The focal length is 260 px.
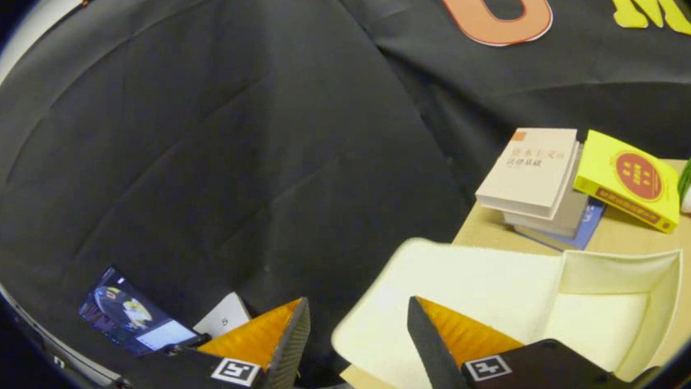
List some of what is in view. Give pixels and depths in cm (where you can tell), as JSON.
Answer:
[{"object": "lit screen", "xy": [129, 311]}, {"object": "white card", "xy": [222, 314], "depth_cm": 81.1}, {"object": "black cloth wall", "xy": [223, 129], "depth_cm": 66.5}, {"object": "yellow book", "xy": [629, 180]}]

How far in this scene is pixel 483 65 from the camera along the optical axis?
60.4 cm

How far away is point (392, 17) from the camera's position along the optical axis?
656 mm

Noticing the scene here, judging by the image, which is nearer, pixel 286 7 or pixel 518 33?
pixel 518 33

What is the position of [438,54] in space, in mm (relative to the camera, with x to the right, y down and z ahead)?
(282, -497, 671)

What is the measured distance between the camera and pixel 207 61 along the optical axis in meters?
0.576

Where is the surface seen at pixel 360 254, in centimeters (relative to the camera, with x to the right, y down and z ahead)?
(5.3, 25.2, 94.9)

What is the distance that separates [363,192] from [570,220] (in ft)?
2.106

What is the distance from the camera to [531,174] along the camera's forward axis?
44.5 centimetres

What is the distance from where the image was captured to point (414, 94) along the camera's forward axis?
0.849 meters

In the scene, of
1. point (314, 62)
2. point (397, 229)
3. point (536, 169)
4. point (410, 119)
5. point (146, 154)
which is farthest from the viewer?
point (397, 229)

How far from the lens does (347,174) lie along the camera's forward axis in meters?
0.853

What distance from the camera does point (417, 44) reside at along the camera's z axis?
687 millimetres

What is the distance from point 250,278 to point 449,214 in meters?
0.808

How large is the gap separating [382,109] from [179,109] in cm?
63.0

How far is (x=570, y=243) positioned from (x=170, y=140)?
100.2 cm

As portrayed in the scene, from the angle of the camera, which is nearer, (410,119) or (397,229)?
(410,119)

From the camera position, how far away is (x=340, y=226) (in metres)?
0.901
